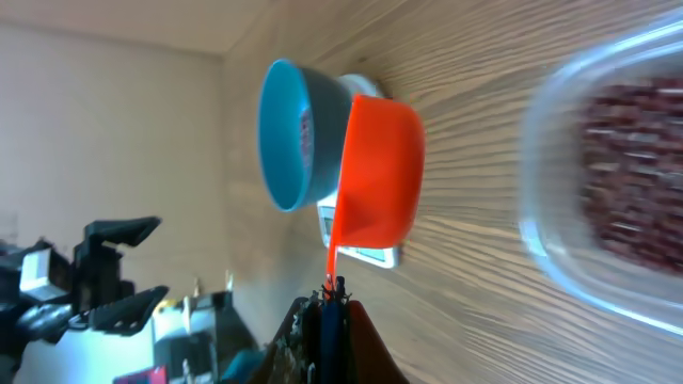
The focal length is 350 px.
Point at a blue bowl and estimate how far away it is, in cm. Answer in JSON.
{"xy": [288, 143], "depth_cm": 46.6}
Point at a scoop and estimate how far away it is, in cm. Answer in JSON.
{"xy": [382, 158], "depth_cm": 12.5}
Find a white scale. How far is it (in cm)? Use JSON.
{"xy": [382, 257], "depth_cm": 38.0}
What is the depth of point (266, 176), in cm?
44.8
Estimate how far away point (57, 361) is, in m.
2.368
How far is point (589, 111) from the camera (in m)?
0.176
